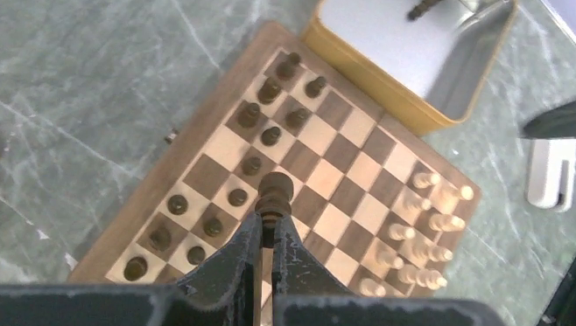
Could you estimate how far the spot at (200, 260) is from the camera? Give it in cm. Its depth is about 31.0 cm.
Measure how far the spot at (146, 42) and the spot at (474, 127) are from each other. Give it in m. Looks like 0.369 m.
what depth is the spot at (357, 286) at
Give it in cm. 35.0 cm from the camera.
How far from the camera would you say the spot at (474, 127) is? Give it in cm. It's about 44.5 cm away.
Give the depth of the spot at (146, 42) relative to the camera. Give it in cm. 35.0 cm from the camera.
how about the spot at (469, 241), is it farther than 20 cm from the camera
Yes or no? Yes.
